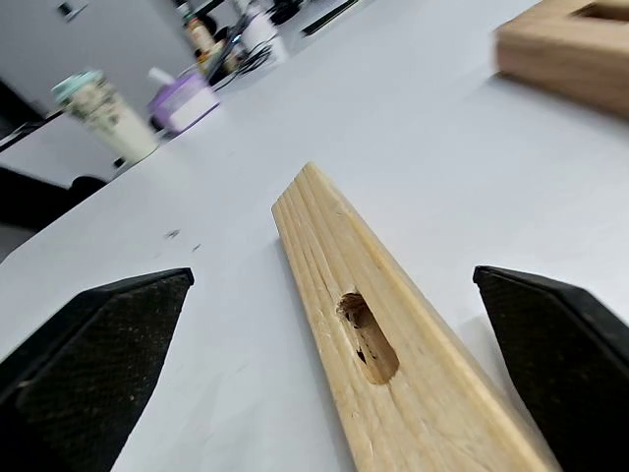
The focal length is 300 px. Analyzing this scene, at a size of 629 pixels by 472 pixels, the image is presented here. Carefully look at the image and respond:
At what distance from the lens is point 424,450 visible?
0.231 feet

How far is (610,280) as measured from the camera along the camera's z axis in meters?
0.099

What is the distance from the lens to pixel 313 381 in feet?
0.403

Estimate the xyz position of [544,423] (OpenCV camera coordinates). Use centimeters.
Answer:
(4.9, 3.7, 6.5)

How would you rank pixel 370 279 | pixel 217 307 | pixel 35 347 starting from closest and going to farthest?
pixel 35 347 → pixel 370 279 → pixel 217 307

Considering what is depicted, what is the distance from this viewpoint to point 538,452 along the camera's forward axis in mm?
65

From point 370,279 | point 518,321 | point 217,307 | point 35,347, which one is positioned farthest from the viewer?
point 217,307

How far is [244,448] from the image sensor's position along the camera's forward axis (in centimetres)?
11.5

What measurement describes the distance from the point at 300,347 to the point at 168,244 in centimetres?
19.0

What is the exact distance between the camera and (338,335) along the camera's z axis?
0.102m

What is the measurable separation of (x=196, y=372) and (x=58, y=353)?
0.367 feet

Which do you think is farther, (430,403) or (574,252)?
(574,252)

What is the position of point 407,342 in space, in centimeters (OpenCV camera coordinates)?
(2.4, 2.5, 8.5)

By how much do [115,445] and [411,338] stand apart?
0.075 m

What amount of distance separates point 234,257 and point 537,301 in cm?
17.8

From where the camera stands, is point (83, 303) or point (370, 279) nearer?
point (83, 303)

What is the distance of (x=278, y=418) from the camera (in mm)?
118

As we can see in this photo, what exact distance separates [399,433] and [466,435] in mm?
16

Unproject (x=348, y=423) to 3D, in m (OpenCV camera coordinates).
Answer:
(0.007, 0.048, 0.085)

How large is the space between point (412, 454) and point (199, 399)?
0.354ft

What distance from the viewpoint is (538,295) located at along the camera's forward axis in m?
0.067

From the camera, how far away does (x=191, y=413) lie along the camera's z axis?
13.8 centimetres

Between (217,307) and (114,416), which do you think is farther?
(217,307)
